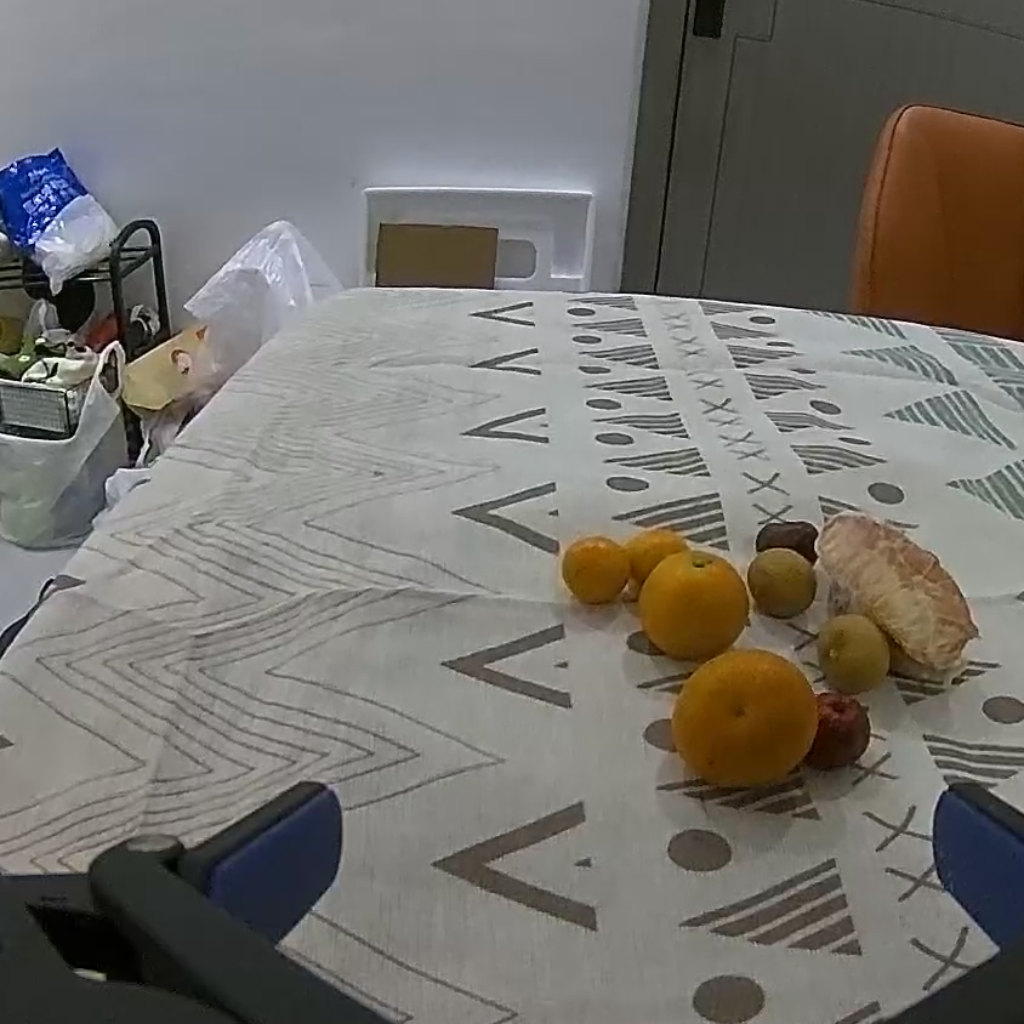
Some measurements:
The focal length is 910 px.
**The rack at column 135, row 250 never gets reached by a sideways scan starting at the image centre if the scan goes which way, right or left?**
Right

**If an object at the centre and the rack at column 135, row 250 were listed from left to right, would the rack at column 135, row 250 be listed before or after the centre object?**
Before

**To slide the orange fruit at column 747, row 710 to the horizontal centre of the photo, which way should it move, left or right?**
Left

